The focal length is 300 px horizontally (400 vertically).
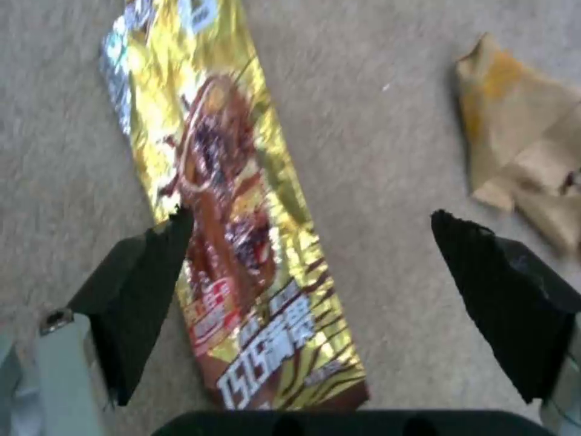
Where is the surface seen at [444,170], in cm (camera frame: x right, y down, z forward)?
(10.8, -2.6, 20.6)

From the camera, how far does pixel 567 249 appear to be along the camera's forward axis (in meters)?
0.249

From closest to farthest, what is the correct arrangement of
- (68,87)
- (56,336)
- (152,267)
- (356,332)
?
(56,336) < (152,267) < (68,87) < (356,332)

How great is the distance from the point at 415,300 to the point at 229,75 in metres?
0.149

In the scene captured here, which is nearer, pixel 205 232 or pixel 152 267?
pixel 152 267

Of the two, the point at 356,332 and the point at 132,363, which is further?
the point at 356,332

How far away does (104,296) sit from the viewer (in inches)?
2.90

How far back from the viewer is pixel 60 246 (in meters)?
0.121

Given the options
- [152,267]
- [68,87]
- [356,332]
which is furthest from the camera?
[356,332]

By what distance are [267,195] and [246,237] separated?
0.066 feet

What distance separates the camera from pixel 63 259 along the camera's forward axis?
0.398 feet

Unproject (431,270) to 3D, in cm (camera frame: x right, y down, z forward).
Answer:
(9.2, 2.5, 19.2)

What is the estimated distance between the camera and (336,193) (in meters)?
0.173

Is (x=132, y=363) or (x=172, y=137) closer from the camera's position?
(x=132, y=363)

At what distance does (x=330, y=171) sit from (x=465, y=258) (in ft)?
0.283

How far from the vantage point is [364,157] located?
18.3 centimetres

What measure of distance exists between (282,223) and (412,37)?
143 millimetres

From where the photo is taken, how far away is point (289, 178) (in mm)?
159

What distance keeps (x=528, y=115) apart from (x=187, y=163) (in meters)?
0.231

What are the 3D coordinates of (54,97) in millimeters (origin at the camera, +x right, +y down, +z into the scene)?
(-102, -40, 126)

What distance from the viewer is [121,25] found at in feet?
0.455

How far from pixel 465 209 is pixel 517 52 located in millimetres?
126

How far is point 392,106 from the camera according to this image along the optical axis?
7.68 inches
